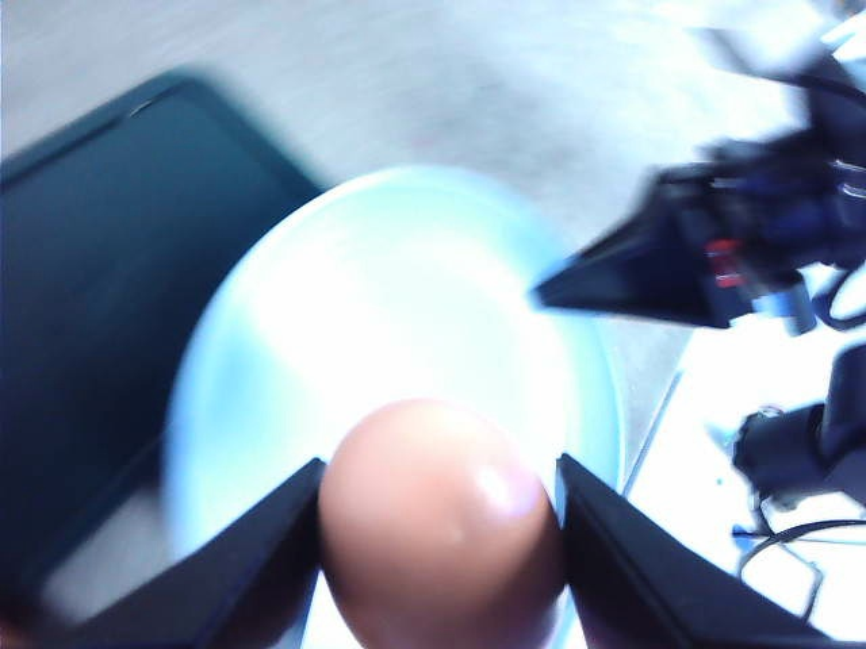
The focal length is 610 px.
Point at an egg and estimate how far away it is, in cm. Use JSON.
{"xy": [443, 540], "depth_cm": 8.5}
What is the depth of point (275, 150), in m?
0.382
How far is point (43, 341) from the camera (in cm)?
29.2
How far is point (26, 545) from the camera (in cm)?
26.0
